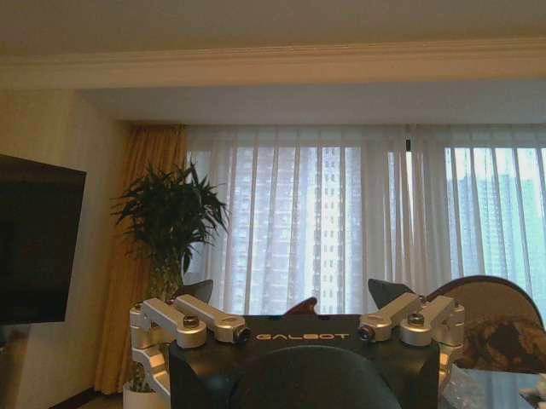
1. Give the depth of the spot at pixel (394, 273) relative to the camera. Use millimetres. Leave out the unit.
2687
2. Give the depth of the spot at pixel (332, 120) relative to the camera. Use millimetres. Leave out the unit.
2701
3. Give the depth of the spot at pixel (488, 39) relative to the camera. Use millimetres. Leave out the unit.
1970
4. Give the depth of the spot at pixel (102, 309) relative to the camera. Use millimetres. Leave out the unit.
2710
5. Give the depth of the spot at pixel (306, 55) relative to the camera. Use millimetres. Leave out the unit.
2118
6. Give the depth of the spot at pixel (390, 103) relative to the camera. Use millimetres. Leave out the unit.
2344
